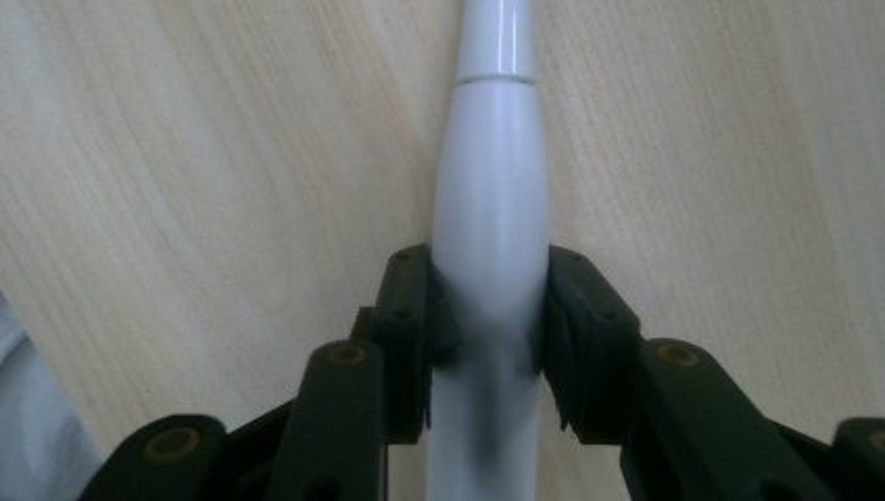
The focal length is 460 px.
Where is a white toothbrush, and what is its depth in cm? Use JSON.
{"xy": [491, 197], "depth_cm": 8.2}
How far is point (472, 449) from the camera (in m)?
0.087
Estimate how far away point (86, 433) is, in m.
0.122
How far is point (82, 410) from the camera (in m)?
0.120
